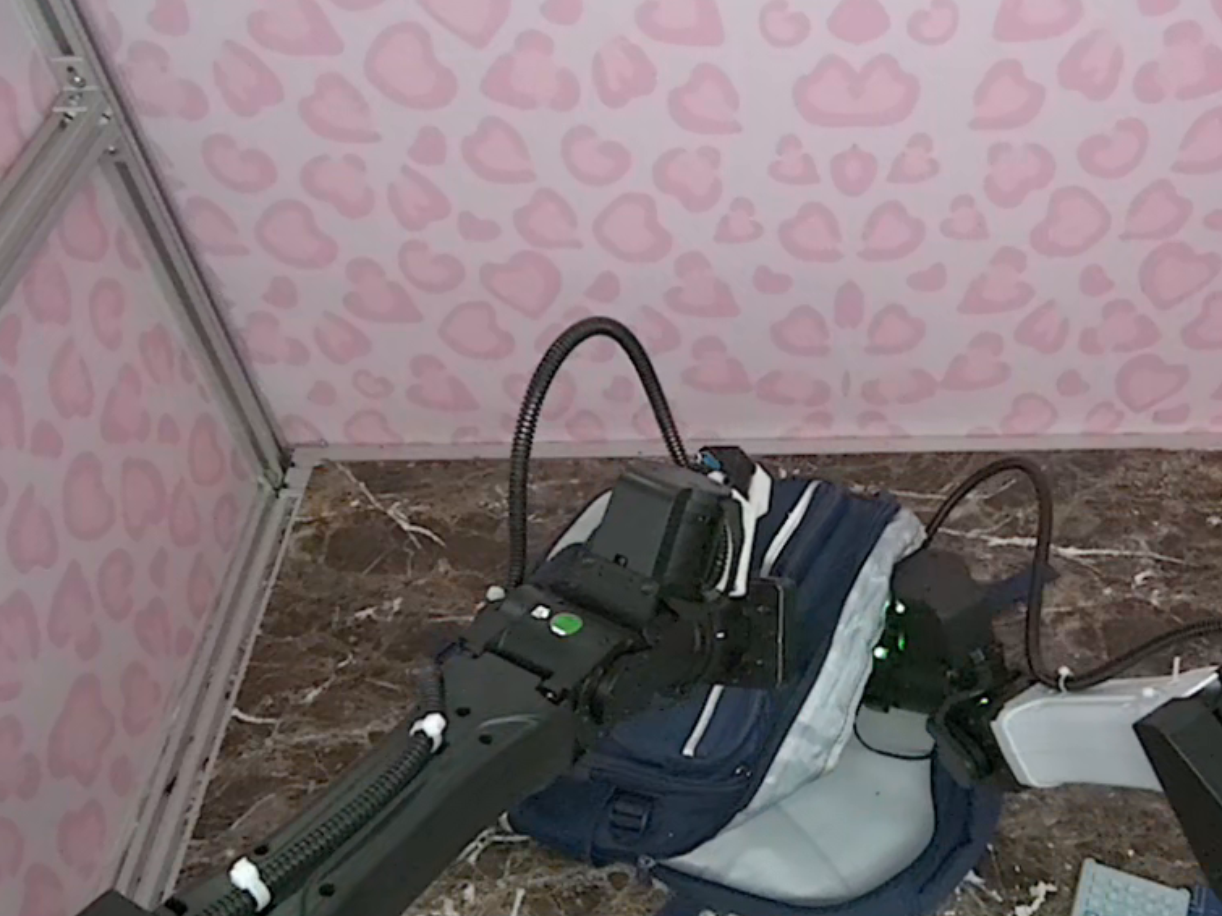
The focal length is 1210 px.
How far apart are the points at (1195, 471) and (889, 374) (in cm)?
32.1
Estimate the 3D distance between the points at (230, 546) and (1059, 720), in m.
0.873
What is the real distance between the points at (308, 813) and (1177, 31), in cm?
85.2
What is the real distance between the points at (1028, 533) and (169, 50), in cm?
83.5
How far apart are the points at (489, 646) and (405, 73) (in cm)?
60.1
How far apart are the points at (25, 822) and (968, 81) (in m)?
0.922
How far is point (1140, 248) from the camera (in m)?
1.096
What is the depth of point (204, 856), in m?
0.954
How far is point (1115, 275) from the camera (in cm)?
112.2
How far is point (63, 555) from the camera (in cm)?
94.8
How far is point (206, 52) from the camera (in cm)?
95.0
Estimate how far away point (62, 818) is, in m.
0.940
